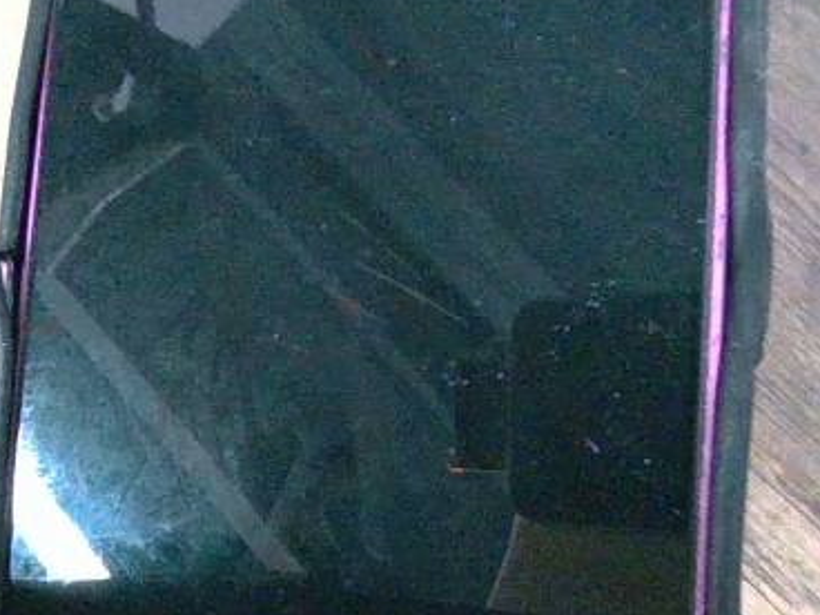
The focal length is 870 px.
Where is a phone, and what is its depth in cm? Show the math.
Pixel: (359, 562)
Endpoints: (18, 333), (705, 333)
Size in pixels = 705 − 18 = 687 px
True size ≈ 6.7 cm
Depth = focal length × true size ÷ size in pixels = 870 × 6.7 ÷ 687 = 8.5 cm
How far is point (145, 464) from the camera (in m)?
0.086
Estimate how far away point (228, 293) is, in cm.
8.6
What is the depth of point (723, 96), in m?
0.077
